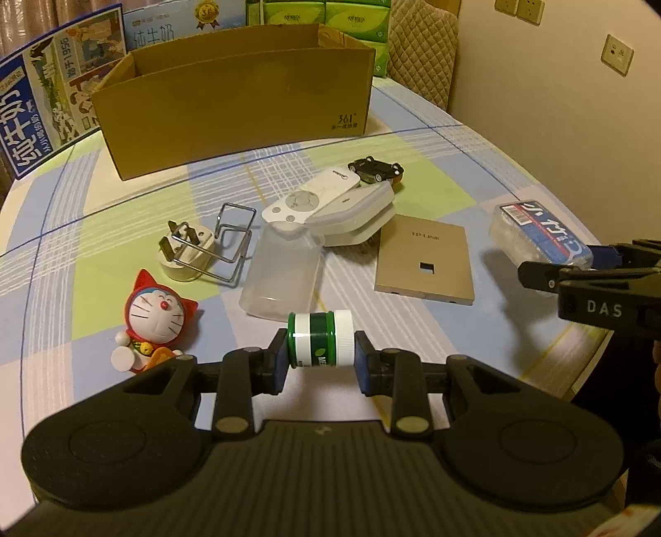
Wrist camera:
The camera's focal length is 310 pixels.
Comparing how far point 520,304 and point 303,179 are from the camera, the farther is point 303,179.
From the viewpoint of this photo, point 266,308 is 20.9 cm away.
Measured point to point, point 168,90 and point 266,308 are 25.0 cm apart.
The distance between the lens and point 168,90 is 25.7 cm.
